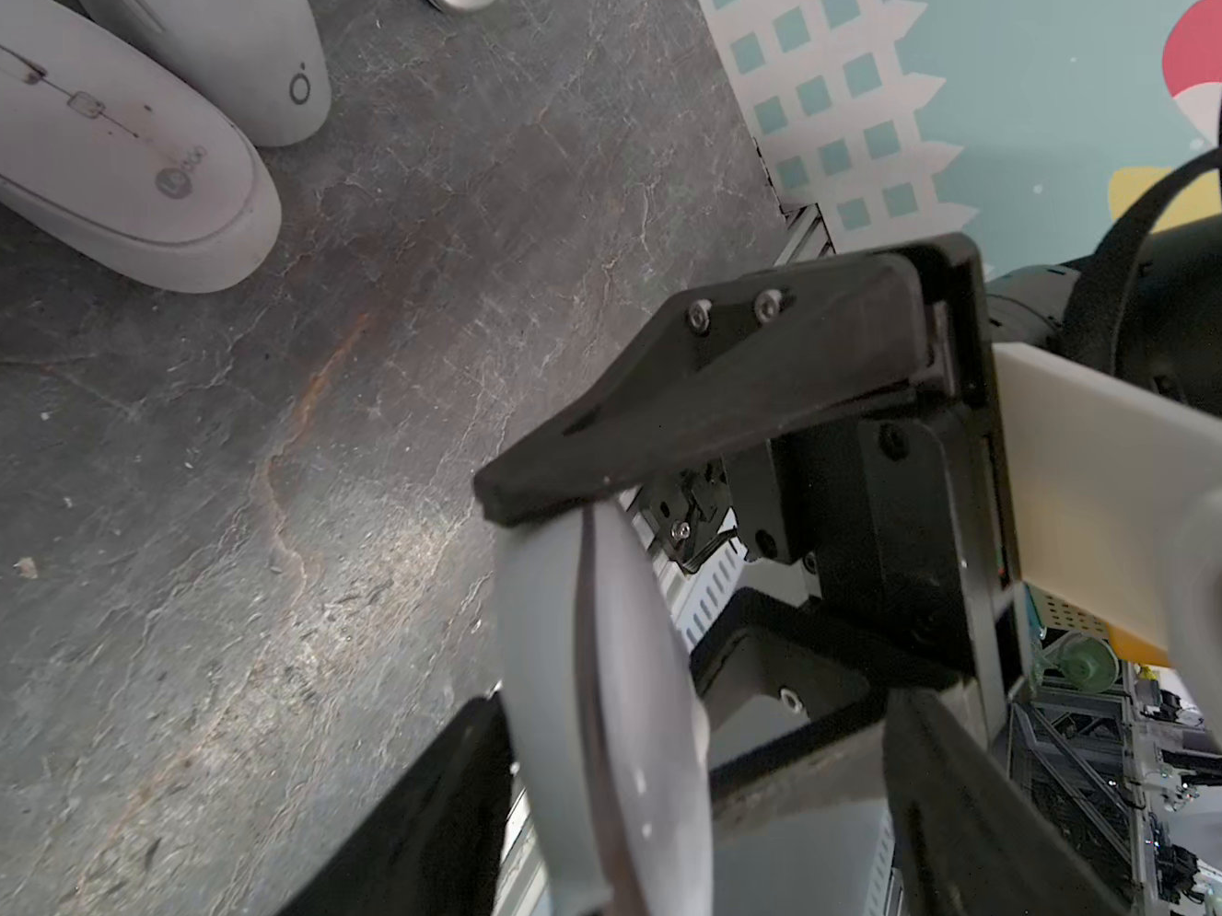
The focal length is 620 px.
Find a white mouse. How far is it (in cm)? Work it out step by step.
Location: (70, 127)
Edges: (20, 213), (128, 45)
Size in the image = sqrt((128 - 20)^2 + (213 - 45)^2) = 200 px
True size ≈ 5.9 cm
Distance from the camera = focal length * true size / size in the image = 620 * 5.9 / 200 = 18.3 cm
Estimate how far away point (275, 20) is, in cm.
22.1
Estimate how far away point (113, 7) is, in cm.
20.3
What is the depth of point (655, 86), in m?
0.459
